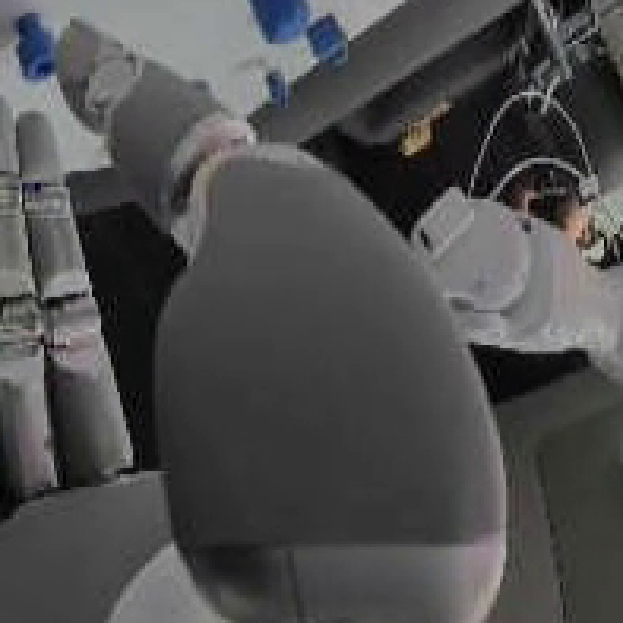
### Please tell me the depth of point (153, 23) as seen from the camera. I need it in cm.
15.9cm

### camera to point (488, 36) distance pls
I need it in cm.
132.5cm

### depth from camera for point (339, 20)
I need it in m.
0.290m

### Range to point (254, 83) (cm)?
32.4cm

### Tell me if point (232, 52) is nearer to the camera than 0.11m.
No

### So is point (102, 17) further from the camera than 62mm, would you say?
Yes

